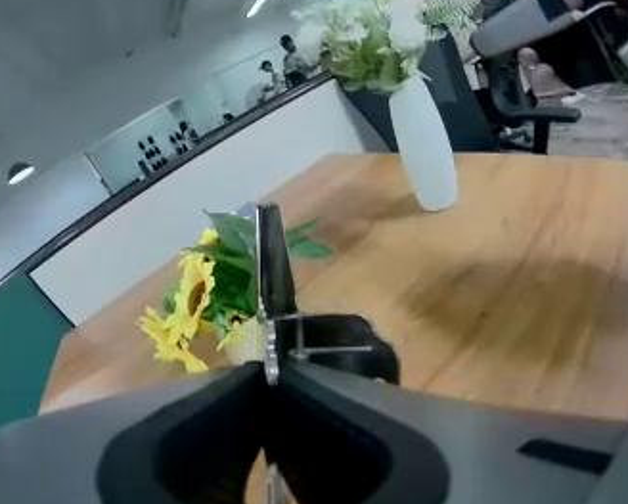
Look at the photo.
checking depth order, the point at (52,127) or the point at (314,106) nearer the camera?
Answer:
The point at (314,106) is the nearer one.
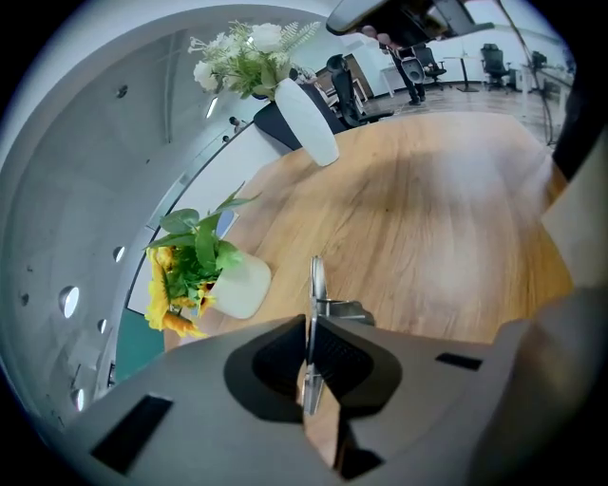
checking depth order, the point at (329,197) or the point at (245,278) nearer the camera?
Answer:
The point at (245,278) is the nearer one.
